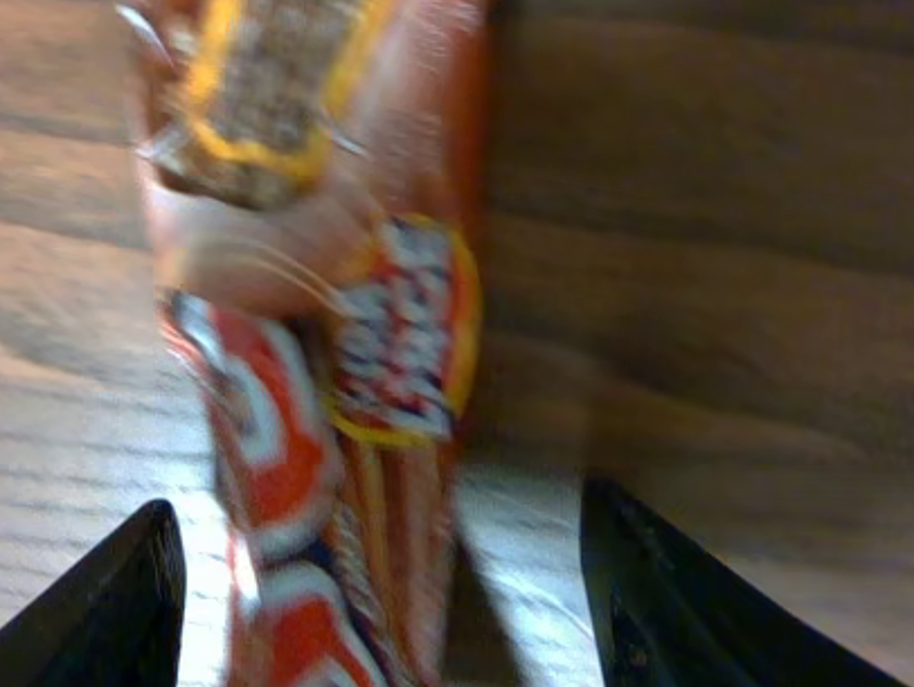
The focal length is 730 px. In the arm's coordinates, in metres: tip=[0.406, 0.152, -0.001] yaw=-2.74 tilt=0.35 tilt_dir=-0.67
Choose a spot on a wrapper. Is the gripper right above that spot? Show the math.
Wrapper: at (307, 372)
Spot straight below the gripper: (361, 557)
Gap right in the picture ≈ -0.004 m
Gap up in the picture ≈ 0.028 m
Picture right, in the arm's axes = (cos(yaw), sin(yaw)) = (cos(-2.74), sin(-2.74)) = (-0.920, -0.391)
Picture up, in the arm's axes = (-sin(yaw), cos(yaw)) = (0.391, -0.920)
Move = gap right × picture right + gap up × picture up = -0.004 × (-0.920, -0.391) + 0.028 × (0.391, -0.920) = (0.015, -0.024) m
New position = tip + move = (0.406, 0.152) + (0.015, -0.024) = (0.421, 0.128) m
Distance to move = √(0.015² + (-0.024)²) = 0.028 m
Lined up (within 0.02 m)? 0.028 ≥ 0.02, so no
